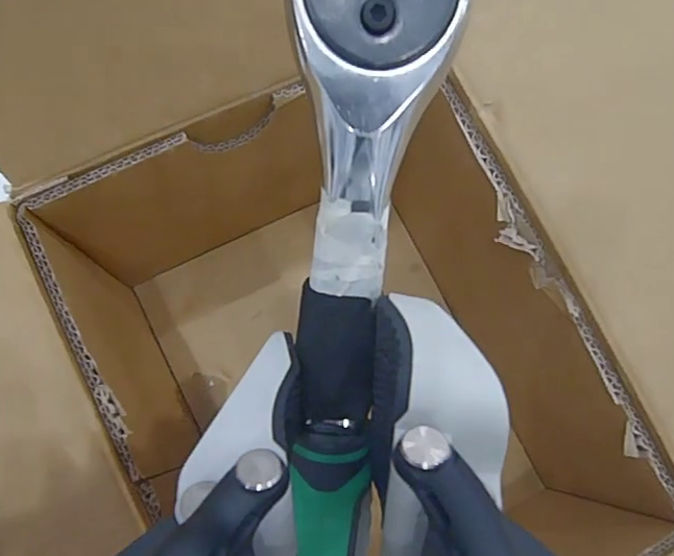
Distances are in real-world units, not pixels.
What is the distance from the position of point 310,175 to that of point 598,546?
0.958 feet

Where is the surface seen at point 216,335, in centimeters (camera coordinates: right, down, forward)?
(-9.3, 4.9, 38.4)

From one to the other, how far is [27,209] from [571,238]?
0.27 metres

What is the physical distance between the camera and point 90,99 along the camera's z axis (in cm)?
23.2

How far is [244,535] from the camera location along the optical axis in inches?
2.95

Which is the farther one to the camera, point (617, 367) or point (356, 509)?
point (617, 367)

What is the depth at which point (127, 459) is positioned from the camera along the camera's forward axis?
22.7 cm

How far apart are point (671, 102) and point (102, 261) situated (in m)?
0.33

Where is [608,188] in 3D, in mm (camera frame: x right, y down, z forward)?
(133, -42, 243)

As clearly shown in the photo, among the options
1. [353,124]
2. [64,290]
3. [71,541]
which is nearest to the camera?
[353,124]

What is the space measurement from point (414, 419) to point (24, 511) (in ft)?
0.61

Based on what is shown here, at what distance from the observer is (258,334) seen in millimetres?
386

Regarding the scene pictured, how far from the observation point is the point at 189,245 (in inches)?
14.41

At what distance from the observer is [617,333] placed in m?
0.24

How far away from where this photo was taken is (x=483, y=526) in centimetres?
7.0

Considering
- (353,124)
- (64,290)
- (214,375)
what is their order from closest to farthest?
(353,124) < (64,290) < (214,375)

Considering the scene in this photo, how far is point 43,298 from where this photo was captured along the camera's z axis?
236 millimetres

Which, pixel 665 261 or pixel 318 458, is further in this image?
pixel 665 261

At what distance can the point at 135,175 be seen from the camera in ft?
0.86

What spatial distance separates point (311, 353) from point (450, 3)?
77 mm

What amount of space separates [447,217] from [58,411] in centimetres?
23.9

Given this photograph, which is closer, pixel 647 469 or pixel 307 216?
pixel 647 469

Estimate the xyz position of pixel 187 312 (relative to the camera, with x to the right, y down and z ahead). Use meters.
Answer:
(-0.115, 0.032, 0.386)
